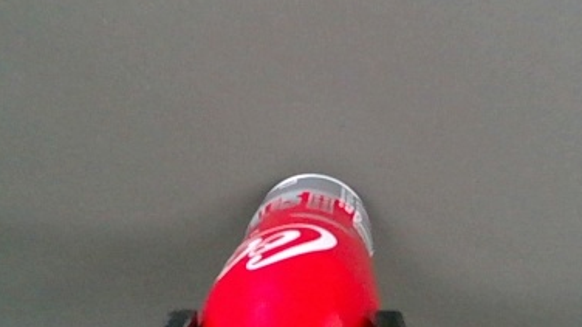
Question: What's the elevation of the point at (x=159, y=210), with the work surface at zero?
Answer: 0.0 centimeters

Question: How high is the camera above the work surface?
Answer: 27.5 centimeters

